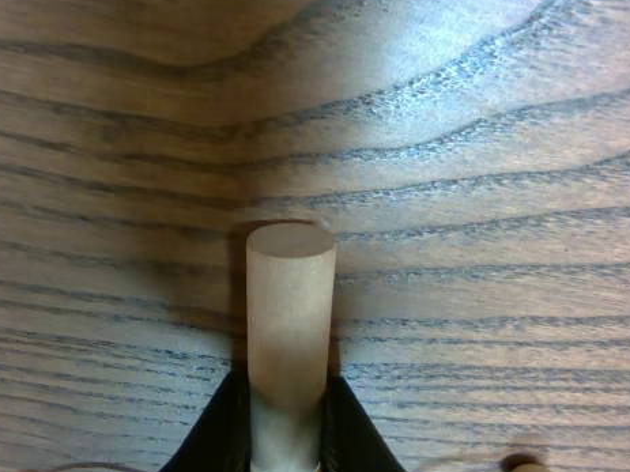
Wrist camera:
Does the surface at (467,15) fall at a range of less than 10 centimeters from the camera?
yes
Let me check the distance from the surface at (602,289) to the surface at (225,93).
8.3 centimeters
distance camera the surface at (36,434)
9.9 centimeters
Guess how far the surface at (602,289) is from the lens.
9.2 centimeters
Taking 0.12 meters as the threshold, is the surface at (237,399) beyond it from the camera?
no
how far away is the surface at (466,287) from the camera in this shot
9.1 centimeters
